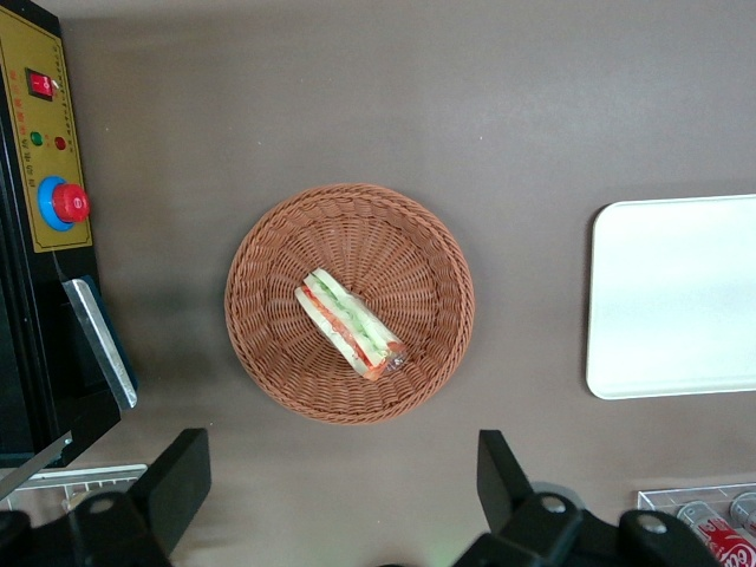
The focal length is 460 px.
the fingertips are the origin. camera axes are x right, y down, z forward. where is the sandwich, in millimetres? -21, -17, 341
